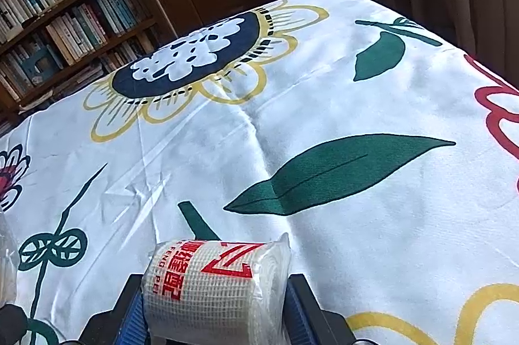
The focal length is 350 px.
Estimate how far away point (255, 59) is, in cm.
26.4
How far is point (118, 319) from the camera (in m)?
0.092
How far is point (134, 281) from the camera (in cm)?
11.2
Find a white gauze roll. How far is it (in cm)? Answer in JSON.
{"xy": [216, 295], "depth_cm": 9.8}
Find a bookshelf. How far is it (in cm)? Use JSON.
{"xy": [75, 8], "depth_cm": 122.6}
